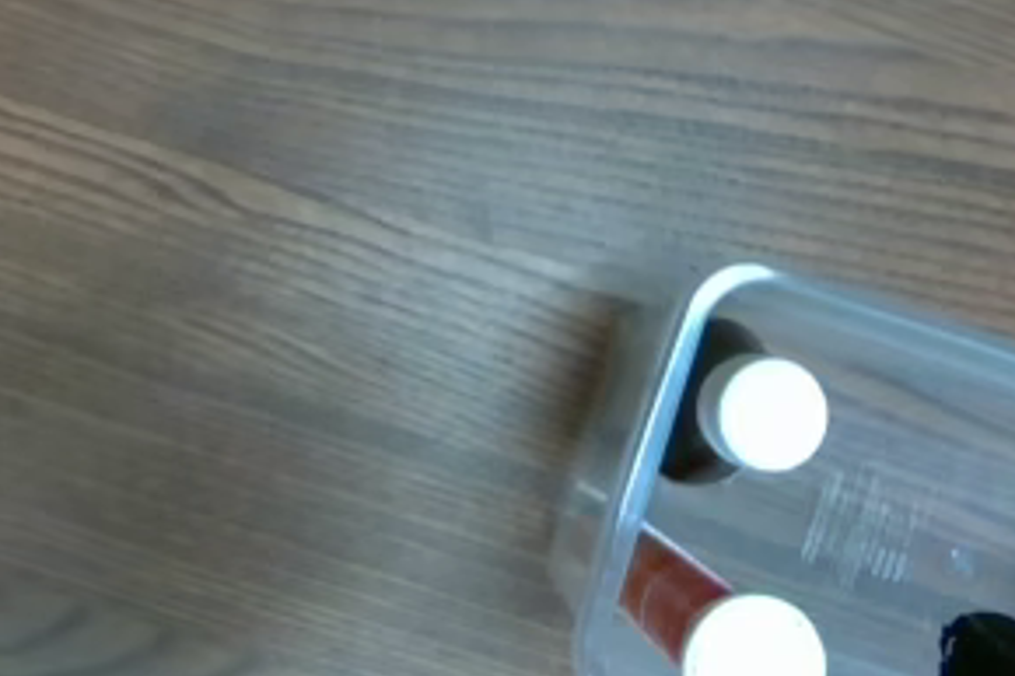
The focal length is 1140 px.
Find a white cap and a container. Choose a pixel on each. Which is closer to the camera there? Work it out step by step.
White cap: pixel (750, 646), depth ≈ 26.7 cm
Container: pixel (967, 495), depth ≈ 41.8 cm
Depths: 26.7 < 41.8
Closer to the camera: white cap
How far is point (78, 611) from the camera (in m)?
0.393
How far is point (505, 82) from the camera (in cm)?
41.3
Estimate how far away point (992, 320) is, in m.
0.423
